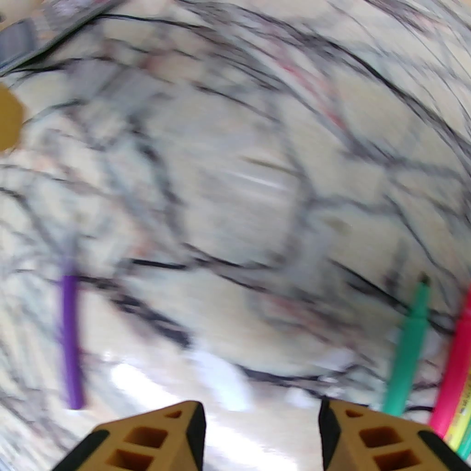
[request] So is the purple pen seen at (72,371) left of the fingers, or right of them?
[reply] Left, I think.
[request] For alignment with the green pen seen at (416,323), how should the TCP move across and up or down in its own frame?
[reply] In the end effector's frame, pointing the fingers straight at the green pen seen at (416,323) calls for a shift of 8 cm to the right and 3 cm down.
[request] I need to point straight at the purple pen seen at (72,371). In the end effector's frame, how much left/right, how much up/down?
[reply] You'd move 13 cm to the left and 6 cm down.
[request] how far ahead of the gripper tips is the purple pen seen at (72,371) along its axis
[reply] Something like 4 cm.
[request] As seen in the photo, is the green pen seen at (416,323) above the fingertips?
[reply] Yes.
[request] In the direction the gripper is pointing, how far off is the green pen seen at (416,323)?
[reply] Estimated 6 cm.
